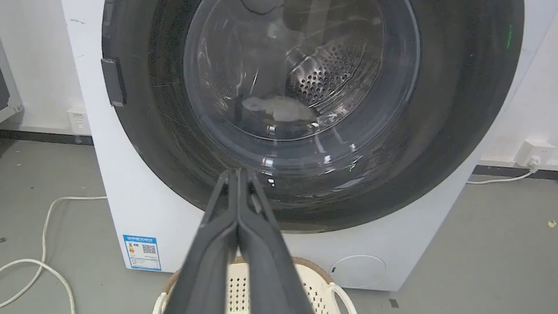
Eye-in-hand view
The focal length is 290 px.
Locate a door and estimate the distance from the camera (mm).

(459, 74), 363 millimeters

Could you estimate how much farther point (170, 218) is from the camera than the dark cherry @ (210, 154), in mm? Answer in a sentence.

I can't spot any dark cherry.

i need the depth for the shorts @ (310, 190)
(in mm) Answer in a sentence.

I can't find the shorts in this picture.

